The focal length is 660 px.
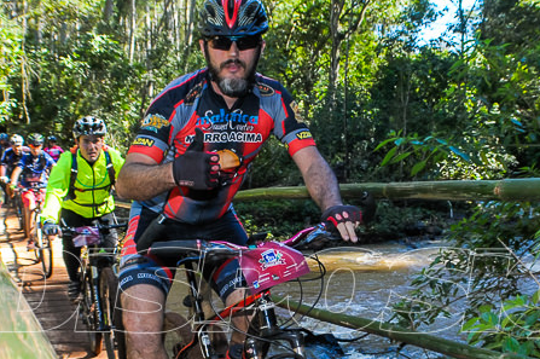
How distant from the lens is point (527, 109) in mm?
4805

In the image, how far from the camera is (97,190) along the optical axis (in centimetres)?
612

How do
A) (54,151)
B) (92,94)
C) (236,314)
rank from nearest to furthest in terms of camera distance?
(236,314) → (54,151) → (92,94)

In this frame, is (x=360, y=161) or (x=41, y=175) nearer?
(x=41, y=175)

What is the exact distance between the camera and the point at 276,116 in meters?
2.92

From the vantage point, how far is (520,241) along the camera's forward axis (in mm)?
3613

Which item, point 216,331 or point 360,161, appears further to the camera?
point 360,161

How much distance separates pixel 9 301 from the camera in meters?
2.89

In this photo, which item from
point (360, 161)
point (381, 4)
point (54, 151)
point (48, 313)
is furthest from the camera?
point (381, 4)

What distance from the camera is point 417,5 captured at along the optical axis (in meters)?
21.7

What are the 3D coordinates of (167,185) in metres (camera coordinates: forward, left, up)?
(2.46, 0.38, -0.03)

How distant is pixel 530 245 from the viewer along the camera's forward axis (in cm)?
290

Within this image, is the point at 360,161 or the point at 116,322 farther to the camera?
the point at 360,161

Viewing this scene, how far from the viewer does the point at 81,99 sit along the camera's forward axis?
28.2 meters

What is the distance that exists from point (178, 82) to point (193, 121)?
19 cm

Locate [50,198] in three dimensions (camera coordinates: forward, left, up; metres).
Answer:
(5.08, 1.66, -0.16)

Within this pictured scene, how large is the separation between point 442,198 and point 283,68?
894 inches

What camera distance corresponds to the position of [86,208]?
20.1 feet

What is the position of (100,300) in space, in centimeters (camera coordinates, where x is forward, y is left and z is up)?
(488, 125, -90)

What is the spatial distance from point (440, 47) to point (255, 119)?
1994 cm

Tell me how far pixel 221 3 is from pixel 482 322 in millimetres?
1637

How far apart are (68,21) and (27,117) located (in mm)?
5924

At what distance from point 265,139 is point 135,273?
0.82 meters
